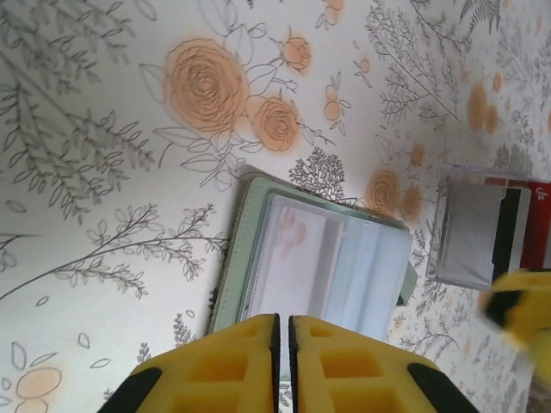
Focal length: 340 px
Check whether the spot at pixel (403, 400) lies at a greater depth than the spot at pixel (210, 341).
no
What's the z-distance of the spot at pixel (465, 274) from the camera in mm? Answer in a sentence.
The camera is separated from the spot at pixel (465, 274) by 296 millimeters.
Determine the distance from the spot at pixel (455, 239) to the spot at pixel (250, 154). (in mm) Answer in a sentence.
The distance separating the spot at pixel (455, 239) and the spot at pixel (250, 154) is roughly 230 millimeters.
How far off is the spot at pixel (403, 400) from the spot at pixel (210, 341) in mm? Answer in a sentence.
The distance from the spot at pixel (210, 341) to the spot at pixel (403, 400) is 40 millimeters.
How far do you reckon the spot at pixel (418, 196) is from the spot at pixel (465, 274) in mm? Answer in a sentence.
From the spot at pixel (418, 196) to the spot at pixel (465, 274) it is 89 millimeters.
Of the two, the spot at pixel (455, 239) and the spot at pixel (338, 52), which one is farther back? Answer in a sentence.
From the camera's viewpoint, the farther of the spot at pixel (455, 239) and the spot at pixel (338, 52) is the spot at pixel (455, 239).
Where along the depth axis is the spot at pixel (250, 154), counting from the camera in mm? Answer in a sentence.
The distance between the camera and the spot at pixel (250, 154) comes out to 164 millimeters.
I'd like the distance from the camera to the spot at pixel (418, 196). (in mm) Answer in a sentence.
The image puts the spot at pixel (418, 196) at a depth of 273 millimeters.
